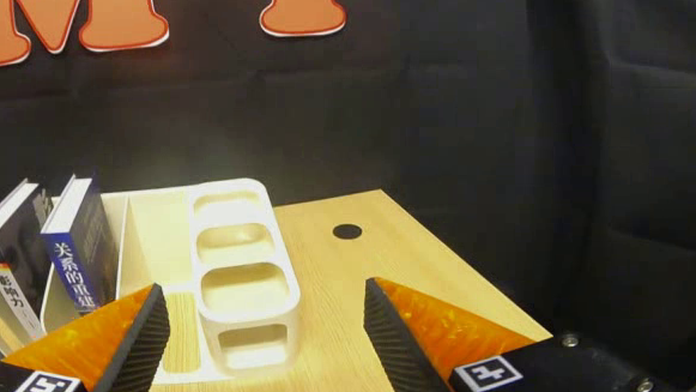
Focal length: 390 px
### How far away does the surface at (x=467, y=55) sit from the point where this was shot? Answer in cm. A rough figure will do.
76 cm

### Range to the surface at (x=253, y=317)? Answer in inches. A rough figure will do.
13 in

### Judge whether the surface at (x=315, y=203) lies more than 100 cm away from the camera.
no

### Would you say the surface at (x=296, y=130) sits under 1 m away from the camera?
yes

